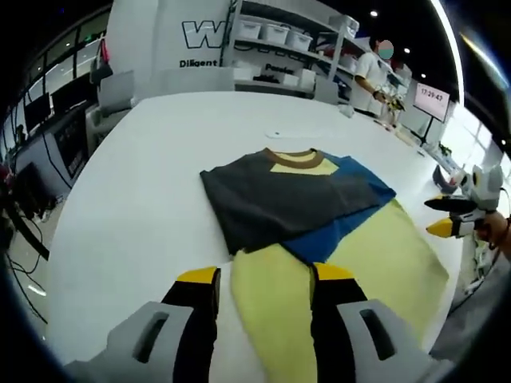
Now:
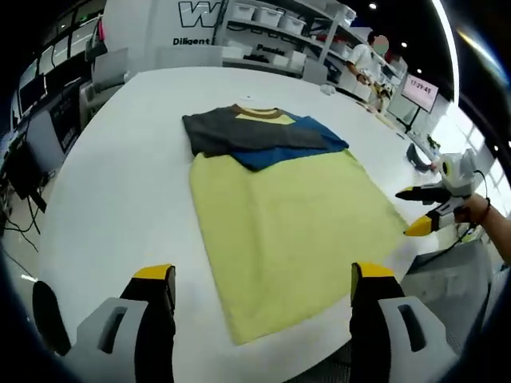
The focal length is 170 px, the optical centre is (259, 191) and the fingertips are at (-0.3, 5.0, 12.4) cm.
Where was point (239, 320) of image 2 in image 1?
out of view
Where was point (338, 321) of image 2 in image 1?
out of view
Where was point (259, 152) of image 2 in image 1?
[316, 234]
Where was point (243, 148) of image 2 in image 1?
[296, 232]
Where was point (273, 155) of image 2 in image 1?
[333, 234]
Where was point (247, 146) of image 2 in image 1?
[301, 227]
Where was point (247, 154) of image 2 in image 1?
[302, 239]
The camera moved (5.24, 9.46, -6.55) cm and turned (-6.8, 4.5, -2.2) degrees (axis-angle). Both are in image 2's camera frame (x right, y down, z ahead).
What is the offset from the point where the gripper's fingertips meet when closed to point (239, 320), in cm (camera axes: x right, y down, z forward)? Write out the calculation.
Match in image 1: out of view, so can't triangulate
Depth: about 12.0 cm
Right of the camera: about -1.7 cm
Down from the camera: about 11.7 cm
Offset = (right, down, depth) - fingertips = (-1.7, 11.7, 12.0) - (-0.3, 5.0, 12.4) = (-1.4, 6.7, -0.4) cm
Between the fingers? no
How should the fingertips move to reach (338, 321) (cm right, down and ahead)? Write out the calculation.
Match in image 1: out of view, so can't triangulate
Depth: about 13.1 cm
Right of the camera: about 8.8 cm
Down from the camera: about 14.5 cm
Offset = (right, down, depth) - fingertips = (8.8, 14.5, 13.1) - (-0.3, 5.0, 12.4) = (9.1, 9.5, 0.7) cm
Between the fingers? no
